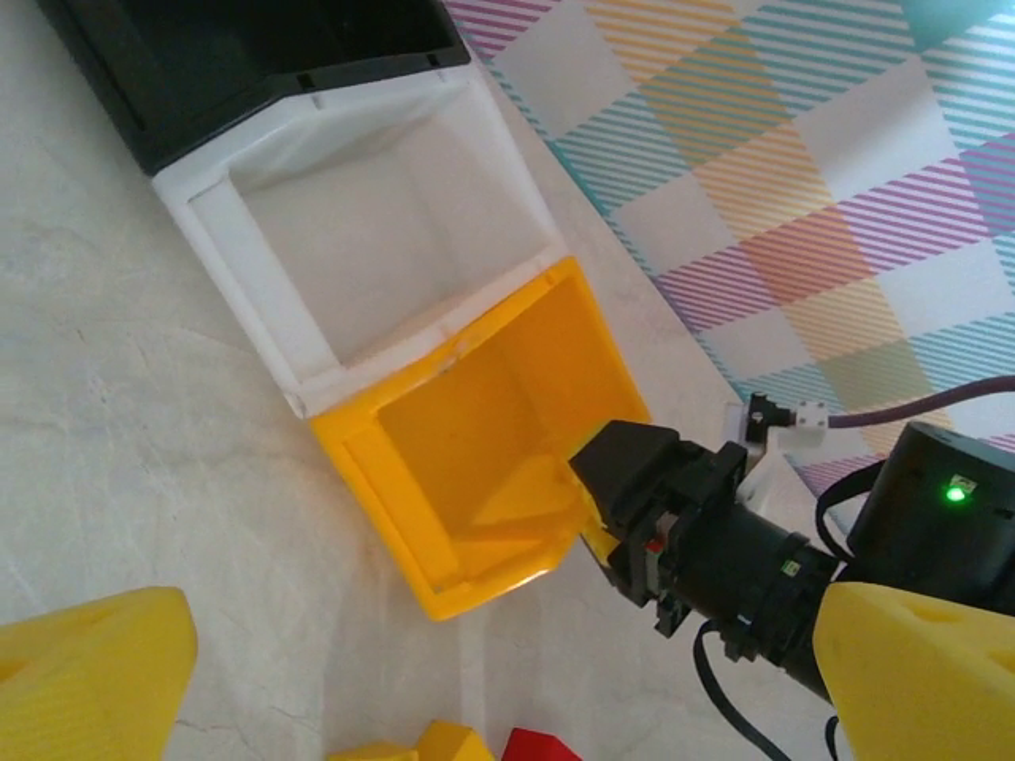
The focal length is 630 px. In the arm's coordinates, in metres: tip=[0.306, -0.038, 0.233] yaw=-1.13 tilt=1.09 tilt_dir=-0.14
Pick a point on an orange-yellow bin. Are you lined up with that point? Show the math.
Orange-yellow bin: pixel (476, 428)
Spot straight below the gripper: (84, 626)
Gap right in the image ≈ 0.191 m
Gap up in the image ≈ 0.118 m
Image right, in the arm's axes = (cos(yaw), sin(yaw)) = (cos(-1.13), sin(-1.13)) = (0.427, -0.904)
Image up, in the arm's axes = (-sin(yaw), cos(yaw)) = (0.904, 0.427)
Move = gap right * image right + gap up * image up = 0.191 * (0.427, -0.904) + 0.118 * (0.904, 0.427) = (0.188, -0.122) m
Target = tip + move = (0.306, -0.038) + (0.188, -0.122) = (0.494, -0.160) m
Distance to move = sqrt(0.188^2 + (-0.122)^2) = 0.224 m
Lined up (within 0.02 m)? 0.224 >= 0.02, so no
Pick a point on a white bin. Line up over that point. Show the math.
White bin: pixel (381, 222)
Spot straight below the gripper: (84, 626)
Gap right in the image ≈ 0.108 m
Gap up in the image ≈ 0.231 m
Image right, in the arm's axes = (cos(yaw), sin(yaw)) = (cos(-1.13), sin(-1.13)) = (0.427, -0.904)
Image up, in the arm's axes = (-sin(yaw), cos(yaw)) = (0.904, 0.427)
Move = gap right * image right + gap up * image up = 0.108 * (0.427, -0.904) + 0.231 * (0.904, 0.427) = (0.255, 0.001) m
Target = tip + move = (0.306, -0.038) + (0.255, 0.001) = (0.561, -0.037) m
Distance to move = sqrt(0.255^2 + 0.001^2) = 0.255 m
Lined up before moving (within 0.02 m)? 0.255 >= 0.02, so no
